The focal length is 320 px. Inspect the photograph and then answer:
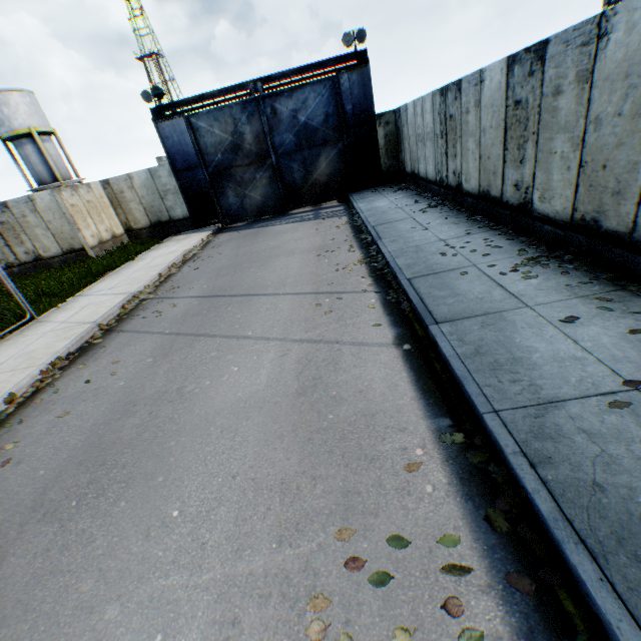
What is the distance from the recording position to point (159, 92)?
15891mm

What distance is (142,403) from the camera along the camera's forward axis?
5113 millimetres

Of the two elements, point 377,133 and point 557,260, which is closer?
point 557,260

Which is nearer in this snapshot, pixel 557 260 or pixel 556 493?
pixel 556 493

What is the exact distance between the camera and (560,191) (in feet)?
19.0

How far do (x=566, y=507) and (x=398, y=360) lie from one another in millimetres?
2504

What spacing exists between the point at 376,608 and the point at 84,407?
537 cm

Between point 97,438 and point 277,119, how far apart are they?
16878 millimetres

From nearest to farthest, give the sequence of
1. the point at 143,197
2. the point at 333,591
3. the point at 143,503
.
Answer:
1. the point at 333,591
2. the point at 143,503
3. the point at 143,197

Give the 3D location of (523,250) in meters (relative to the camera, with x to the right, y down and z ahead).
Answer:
(4.05, -1.39, 6.40)

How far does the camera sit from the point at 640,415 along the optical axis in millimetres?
2908

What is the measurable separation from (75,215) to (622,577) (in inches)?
805

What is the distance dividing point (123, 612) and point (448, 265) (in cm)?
683

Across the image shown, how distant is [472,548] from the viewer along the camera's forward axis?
248 cm

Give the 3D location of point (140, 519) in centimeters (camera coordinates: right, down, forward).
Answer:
(-186, 206, 332)

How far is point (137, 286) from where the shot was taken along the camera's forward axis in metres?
10.5

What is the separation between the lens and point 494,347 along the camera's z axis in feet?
13.6

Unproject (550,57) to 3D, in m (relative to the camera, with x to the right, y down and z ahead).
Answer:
(3.88, -4.43, 5.41)

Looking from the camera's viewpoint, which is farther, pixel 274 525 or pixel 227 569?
pixel 274 525

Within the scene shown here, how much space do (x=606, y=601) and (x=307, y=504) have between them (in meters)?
2.17

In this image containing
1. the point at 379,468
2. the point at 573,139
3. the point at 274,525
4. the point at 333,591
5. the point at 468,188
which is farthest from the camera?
the point at 468,188

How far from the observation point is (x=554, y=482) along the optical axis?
101 inches

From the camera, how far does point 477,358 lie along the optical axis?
4035 millimetres
